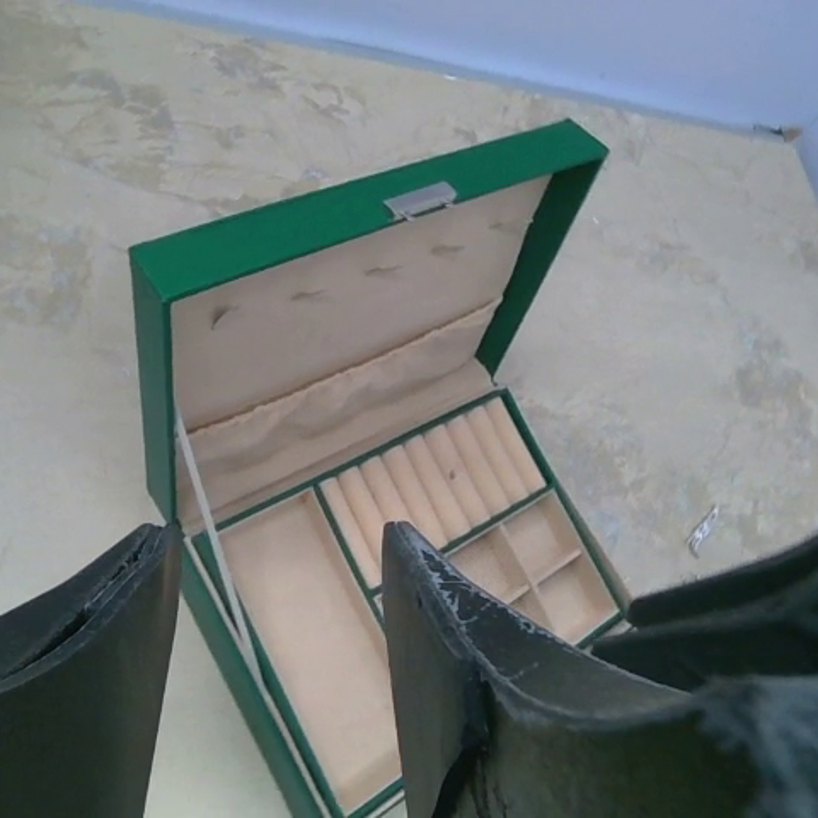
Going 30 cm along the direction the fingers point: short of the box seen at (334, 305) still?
no
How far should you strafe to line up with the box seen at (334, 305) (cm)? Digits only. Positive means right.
1.6
